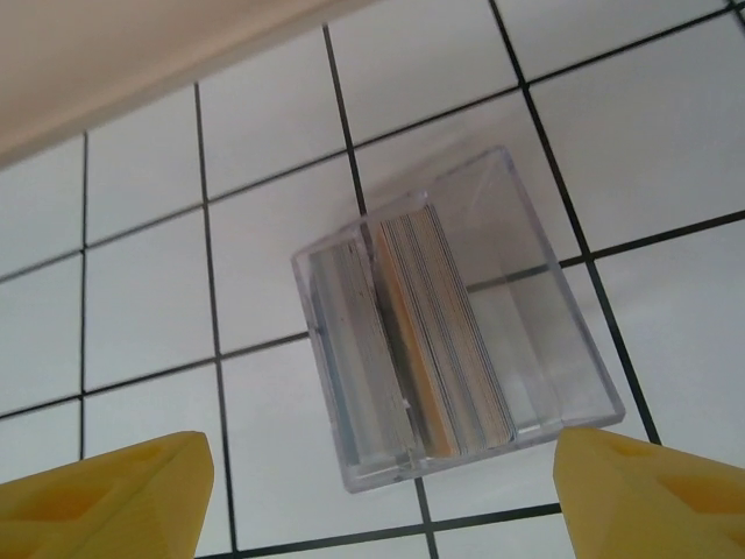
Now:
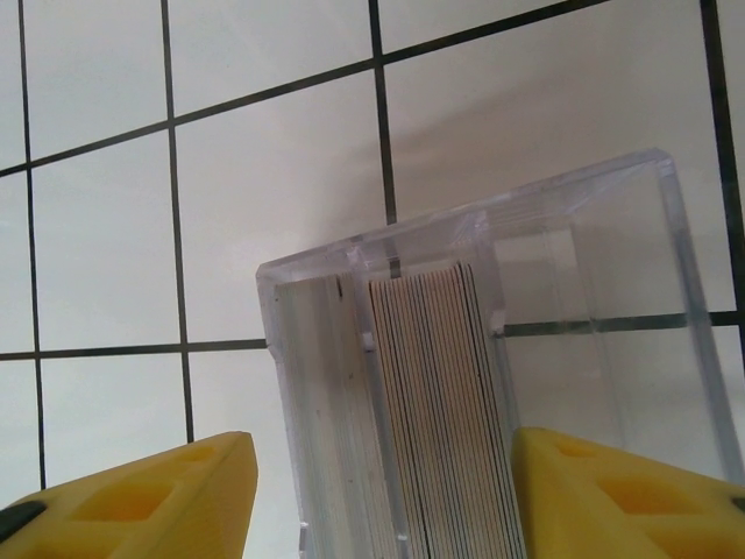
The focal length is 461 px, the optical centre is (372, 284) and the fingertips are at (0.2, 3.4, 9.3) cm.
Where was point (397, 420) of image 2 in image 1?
[409, 304]
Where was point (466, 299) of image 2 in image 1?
[434, 222]
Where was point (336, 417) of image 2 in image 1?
[354, 321]
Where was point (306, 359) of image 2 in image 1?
[332, 291]
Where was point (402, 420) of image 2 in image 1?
[412, 304]
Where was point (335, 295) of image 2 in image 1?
[348, 252]
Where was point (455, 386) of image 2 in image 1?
[440, 279]
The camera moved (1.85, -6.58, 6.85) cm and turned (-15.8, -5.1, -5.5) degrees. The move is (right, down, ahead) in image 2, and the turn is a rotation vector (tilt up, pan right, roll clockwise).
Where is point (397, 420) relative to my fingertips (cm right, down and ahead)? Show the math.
Same point in image 1: (409, 304)
Lens distortion: small
Corrected for the turn = (409, 304) rotated by (15.8, 5.1, 5.5) degrees = (457, 180)
Parallax in y = 180 - 420 = -240 px
Pixels from centre = 180 - 284 = -104 px
Depth = (focal length * move down - pixels from centre * move ahead) / parallax = (461 * (-6.58) - (-104) * 6.85) / (-240) = (-3033.38 - (-712.4)) / (-240) = -2320.98 / (-240) = 9.7 cm
Right of the camera = (x - centre x) * depth / focal length = (397 - 372) * 9.7 / 461 = 0.5 cm
Down from the camera = (y - centre y) * depth / focal length = (420 - 284) * 9.7 / 461 = 2.9 cm
From the fingertips = (right, down, depth) - fingertips = (0.5, 2.9, 9.7) - (0.2, 3.4, 9.3) = (0.3, -0.5, 0.4) cm
Between the fingers? maybe
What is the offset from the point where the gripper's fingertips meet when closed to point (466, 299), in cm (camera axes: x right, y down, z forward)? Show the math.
Same point in image 1: (434, 222)
Lens distortion: small
Corrected for the turn = (434, 222) rotated by (15.8, 5.1, 5.5) degrees = (496, 91)
Parallax in y = 91 - 299 = -208 px
Pixels from centre = 91 - 284 = -193 px
Depth = (focal length * move down - pixels from centre * move ahead) / parallax = (461 * (-6.58) - (-193) * 6.85) / (-208) = (-3033.38 - (-1322.05)) / (-208) = -1711.33 / (-208) = 8.2 cm
Right of the camera = (x - centre x) * depth / focal length = (466 - 372) * 8.2 / 461 = 1.7 cm
Down from the camera = (y - centre y) * depth / focal length = (299 - 284) * 8.2 / 461 = 0.3 cm
From the fingertips = (right, down, depth) - fingertips = (1.7, 0.3, 8.2) - (0.2, 3.4, 9.3) = (1.5, -3.1, -1.1) cm
Between the fingers? no
